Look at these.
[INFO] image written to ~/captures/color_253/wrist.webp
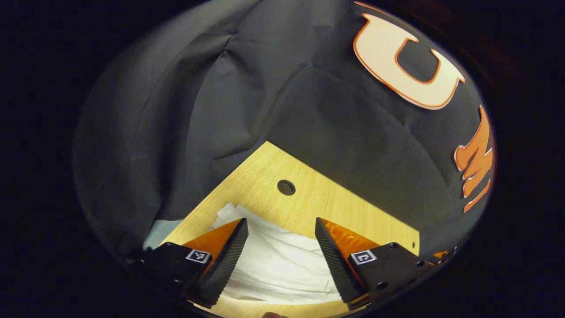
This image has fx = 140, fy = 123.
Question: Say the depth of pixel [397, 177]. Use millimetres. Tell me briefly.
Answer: Depth: 352 mm.

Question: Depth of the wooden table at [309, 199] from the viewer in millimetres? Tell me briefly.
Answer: Somewhere near 373 mm.

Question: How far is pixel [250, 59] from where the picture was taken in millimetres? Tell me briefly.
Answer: Approximately 240 mm.

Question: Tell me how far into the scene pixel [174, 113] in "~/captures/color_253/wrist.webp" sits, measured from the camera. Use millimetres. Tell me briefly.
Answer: It's 253 mm away.

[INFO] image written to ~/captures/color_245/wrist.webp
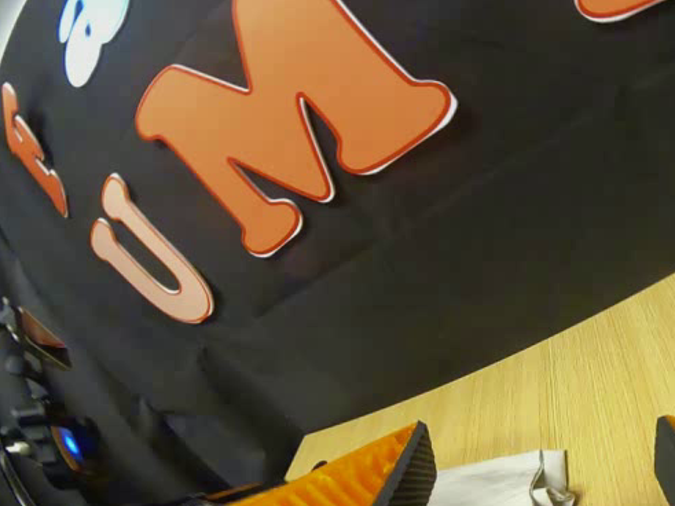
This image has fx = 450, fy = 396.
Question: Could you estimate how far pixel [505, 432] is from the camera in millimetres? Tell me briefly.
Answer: 532 mm or so.

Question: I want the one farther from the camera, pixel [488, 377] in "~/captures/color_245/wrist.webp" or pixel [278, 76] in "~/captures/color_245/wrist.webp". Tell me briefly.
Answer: Pixel [488, 377] in "~/captures/color_245/wrist.webp" lies farther out.

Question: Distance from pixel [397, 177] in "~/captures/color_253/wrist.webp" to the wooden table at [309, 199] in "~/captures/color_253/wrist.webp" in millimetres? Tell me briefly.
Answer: 316 mm

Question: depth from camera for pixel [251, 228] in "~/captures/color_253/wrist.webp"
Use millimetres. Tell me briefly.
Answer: About 245 mm from the camera.

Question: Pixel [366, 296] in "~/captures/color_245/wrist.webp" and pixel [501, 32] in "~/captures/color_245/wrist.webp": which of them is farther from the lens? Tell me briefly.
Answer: Pixel [366, 296] in "~/captures/color_245/wrist.webp" is more distant.

